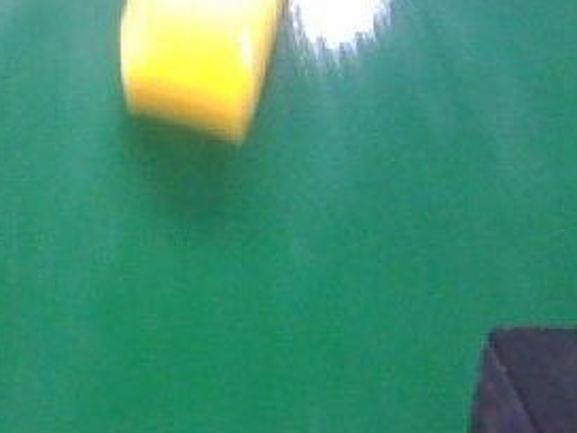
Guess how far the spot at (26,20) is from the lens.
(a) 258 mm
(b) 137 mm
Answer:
a
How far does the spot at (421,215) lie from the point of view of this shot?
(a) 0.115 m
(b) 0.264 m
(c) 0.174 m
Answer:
b
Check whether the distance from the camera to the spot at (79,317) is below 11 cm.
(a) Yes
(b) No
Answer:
b
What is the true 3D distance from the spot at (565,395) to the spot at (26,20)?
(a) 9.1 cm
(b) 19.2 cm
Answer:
b
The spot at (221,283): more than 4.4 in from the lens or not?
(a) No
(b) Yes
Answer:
b
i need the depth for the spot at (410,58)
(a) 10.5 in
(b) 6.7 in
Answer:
a
